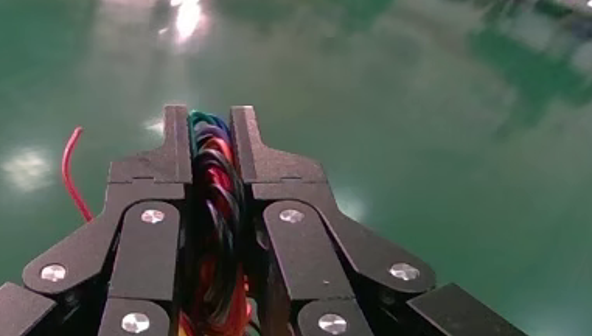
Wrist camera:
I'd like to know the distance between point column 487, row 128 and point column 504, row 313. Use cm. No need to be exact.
That's roughly 127 cm.

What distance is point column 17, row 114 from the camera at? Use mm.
2177 mm from the camera.

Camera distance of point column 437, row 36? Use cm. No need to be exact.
Maybe 417 cm.

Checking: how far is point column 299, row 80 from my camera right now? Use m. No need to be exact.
I'd say 3.15 m.

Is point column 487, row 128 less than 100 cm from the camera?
no

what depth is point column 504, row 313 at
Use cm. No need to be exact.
It's 225 cm away.

